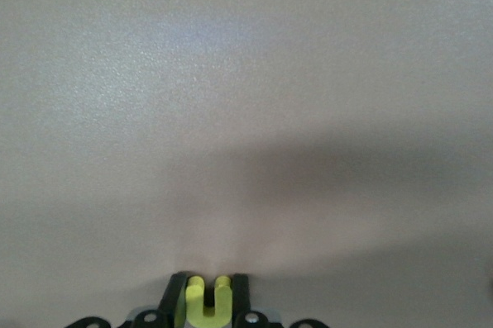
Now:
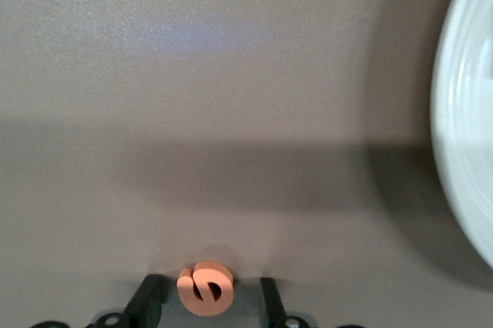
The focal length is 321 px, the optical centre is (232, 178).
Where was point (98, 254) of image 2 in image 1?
[414, 278]
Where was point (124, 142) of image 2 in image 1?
[433, 159]
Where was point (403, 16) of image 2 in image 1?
out of view
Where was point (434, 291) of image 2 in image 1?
out of view
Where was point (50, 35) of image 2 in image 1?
[351, 78]
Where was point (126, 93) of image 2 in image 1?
[430, 111]
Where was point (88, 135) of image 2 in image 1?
[396, 160]
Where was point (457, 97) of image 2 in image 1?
out of view
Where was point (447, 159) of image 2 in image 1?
out of view
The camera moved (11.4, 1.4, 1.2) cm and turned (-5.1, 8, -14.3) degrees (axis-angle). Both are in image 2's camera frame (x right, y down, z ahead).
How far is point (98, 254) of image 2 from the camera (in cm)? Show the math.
Same point in image 1: (414, 278)
Lens distortion: small
With the camera's turn undone = (414, 278) rotated by (5.1, -8, 14.3) degrees = (332, 275)
Disparity in x = 332 - 98 = 234 px
Pixels from centre = 332 - 232 = 100 px
Depth = (focal length · move right - pixels from centre · move ahead) / disparity = (321 · 11.4 - 100 · 1.2) / 234 = (3659.4 - 120) / 234 = 3539.4 / 234 = 15.1 cm
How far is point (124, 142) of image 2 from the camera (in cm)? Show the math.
Same point in image 1: (433, 159)
Lens distortion: small
With the camera's turn undone = (433, 159) rotated by (5.1, -8, 14.3) degrees = (378, 174)
Disparity in x = 378 - 124 = 254 px
Pixels from centre = 378 - 232 = 146 px
Depth = (focal length · move right - pixels from centre · move ahead) / disparity = (321 · 11.4 - 146 · 1.2) / 254 = (3659.4 - 175.2) / 254 = 3484.2 / 254 = 13.7 cm
